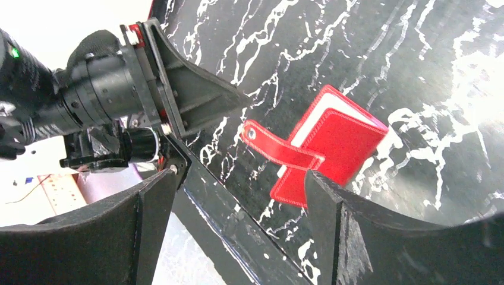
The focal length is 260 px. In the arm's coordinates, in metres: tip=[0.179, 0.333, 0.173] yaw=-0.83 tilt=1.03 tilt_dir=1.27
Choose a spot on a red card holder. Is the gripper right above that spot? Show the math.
Red card holder: at (343, 138)
Where the gripper would land: (317, 161)
Error right in the picture ≈ 0.019 m
Error up in the picture ≈ 0.021 m
Picture right, in the arm's axes = (cos(yaw), sin(yaw)) = (cos(-0.83), sin(-0.83)) = (0.675, -0.738)
Picture up, in the arm's axes = (-sin(yaw), cos(yaw)) = (0.738, 0.675)
Move = error right × picture right + error up × picture up = 0.019 × (0.675, -0.738) + 0.021 × (0.738, 0.675) = (0.028, 0.000) m
Goal = tip + move = (0.179, 0.333) + (0.028, 0.000) = (0.207, 0.333) m
Distance to move = √(0.028² + 0.000²) = 0.028 m
Lined up (within 0.02 m)? 0.028 ≥ 0.02, so no
